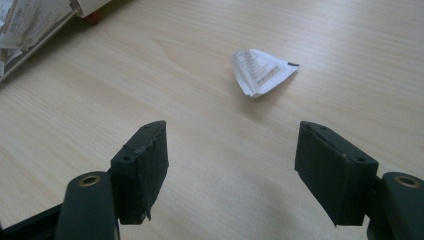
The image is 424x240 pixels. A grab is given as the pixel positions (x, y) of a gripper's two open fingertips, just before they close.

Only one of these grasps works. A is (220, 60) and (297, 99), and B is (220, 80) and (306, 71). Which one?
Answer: A

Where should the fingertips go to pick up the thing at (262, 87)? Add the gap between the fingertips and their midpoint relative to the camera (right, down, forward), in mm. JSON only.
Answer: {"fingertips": [[228, 52], [295, 105]], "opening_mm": 77, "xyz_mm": [38, -35, 175]}

